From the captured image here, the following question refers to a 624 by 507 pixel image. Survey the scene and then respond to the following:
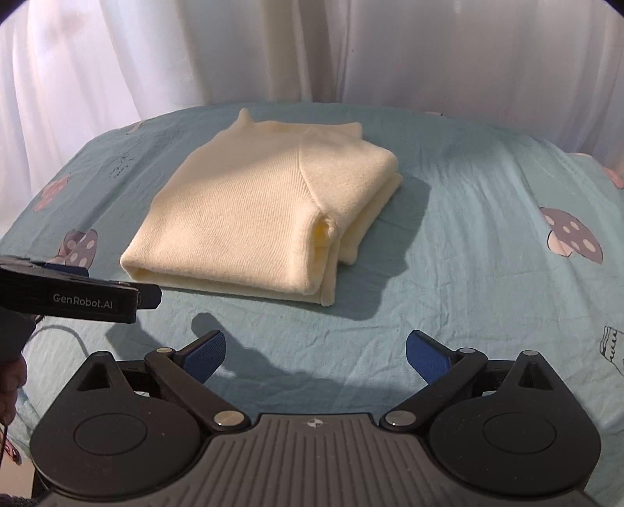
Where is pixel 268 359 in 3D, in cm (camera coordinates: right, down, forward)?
(-3.3, 6.4, 18.8)

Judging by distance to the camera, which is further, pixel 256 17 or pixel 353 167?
pixel 256 17

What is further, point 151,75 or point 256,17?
point 151,75

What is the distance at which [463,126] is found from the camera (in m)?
0.380

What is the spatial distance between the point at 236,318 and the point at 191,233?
78 millimetres

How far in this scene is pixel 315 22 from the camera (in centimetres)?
38.2

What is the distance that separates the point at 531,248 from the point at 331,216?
0.660ft

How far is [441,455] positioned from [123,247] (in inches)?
13.43

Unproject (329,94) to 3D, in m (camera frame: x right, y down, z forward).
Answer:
(0.025, -0.334, 0.504)

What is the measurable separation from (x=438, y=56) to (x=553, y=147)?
10.56 inches

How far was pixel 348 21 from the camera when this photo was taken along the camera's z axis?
0.389 metres

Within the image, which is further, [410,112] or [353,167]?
[410,112]

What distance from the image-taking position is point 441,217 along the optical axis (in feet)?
0.847

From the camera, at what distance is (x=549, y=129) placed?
431 millimetres

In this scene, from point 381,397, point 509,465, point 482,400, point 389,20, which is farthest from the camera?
point 389,20

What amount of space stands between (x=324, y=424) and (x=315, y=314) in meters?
0.150

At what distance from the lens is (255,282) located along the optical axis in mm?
195

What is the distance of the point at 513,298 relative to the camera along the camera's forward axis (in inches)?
7.72

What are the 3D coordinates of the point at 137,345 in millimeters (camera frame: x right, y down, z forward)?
(-147, 66, 198)

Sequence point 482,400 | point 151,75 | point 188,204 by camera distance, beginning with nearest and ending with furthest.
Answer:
1. point 482,400
2. point 188,204
3. point 151,75

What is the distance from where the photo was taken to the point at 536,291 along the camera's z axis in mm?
197

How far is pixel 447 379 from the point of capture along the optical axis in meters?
0.071

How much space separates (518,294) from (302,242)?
181 mm
